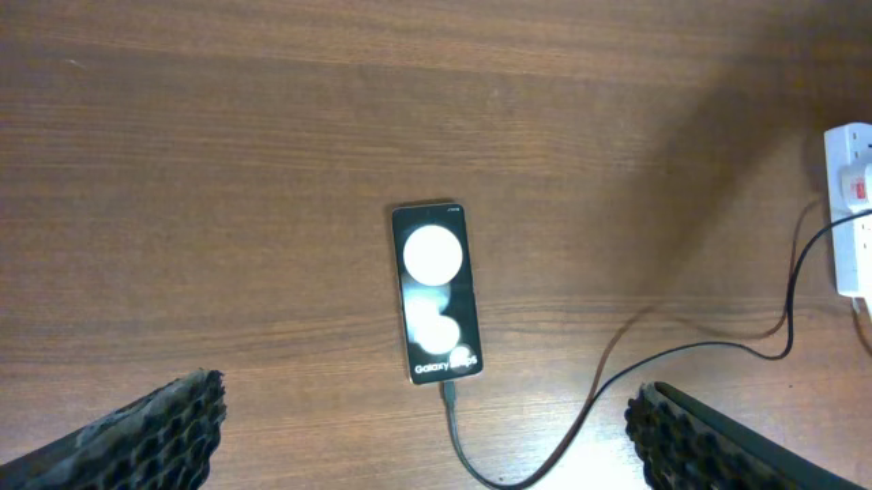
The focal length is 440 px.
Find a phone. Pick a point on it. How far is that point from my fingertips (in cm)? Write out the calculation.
Where the fingertips would meet: pixel (432, 402), depth ≈ 9.5 cm
Phone: pixel (433, 267), depth ≈ 41.9 cm
Forward = object depth - fingertip depth = 41.9 - 9.5 = 32.4 cm
Right of the fingertips ≈ -0.2 cm
Down from the fingertips ≈ -1.3 cm
Straight-line distance = sqrt(forward^2 + right^2 + down^2) = sqrt(32.4^2 + (-0.2)^2 + (-1.3)^2) = 32.4 cm
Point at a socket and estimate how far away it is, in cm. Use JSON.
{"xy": [846, 138], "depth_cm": 52.6}
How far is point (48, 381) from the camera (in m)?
0.348
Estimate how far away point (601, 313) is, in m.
0.460
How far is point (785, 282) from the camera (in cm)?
51.7
